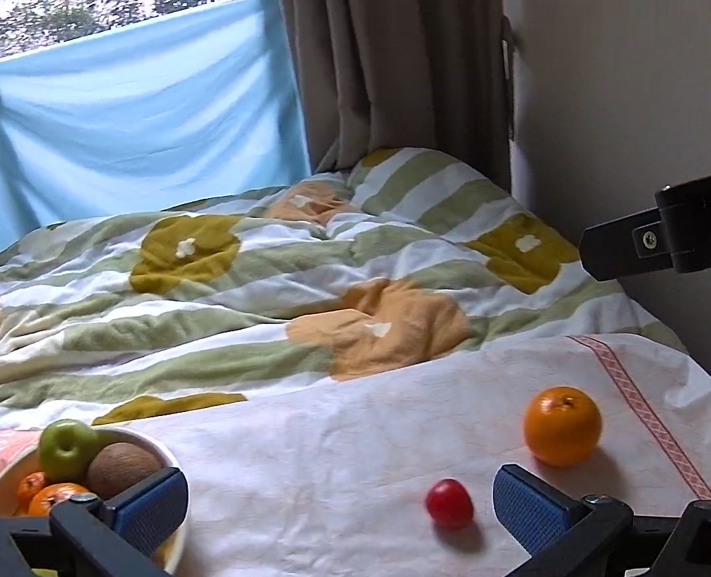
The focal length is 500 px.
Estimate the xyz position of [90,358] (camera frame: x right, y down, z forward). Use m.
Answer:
(-0.470, 0.111, 0.784)

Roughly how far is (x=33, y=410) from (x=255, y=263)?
1.598 feet

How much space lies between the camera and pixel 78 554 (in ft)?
0.23

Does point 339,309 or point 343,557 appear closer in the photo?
point 343,557

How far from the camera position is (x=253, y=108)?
144.7cm

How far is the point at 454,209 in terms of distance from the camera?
3.589ft

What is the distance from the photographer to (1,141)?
4.084 ft

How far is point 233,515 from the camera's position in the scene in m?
0.32

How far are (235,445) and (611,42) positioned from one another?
1.09 m

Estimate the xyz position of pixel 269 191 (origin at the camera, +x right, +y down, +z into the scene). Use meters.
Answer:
(-0.236, -0.276, 1.353)

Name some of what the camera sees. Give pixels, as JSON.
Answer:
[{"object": "bowl", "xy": [171, 552]}]

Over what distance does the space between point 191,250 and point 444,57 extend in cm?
88.6

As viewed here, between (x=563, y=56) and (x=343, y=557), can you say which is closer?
(x=343, y=557)

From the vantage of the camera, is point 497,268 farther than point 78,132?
No

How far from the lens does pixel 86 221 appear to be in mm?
1159

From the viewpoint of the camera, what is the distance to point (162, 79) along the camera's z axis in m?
1.33

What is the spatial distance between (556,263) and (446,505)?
66.1cm

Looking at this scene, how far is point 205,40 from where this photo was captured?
1.30 meters
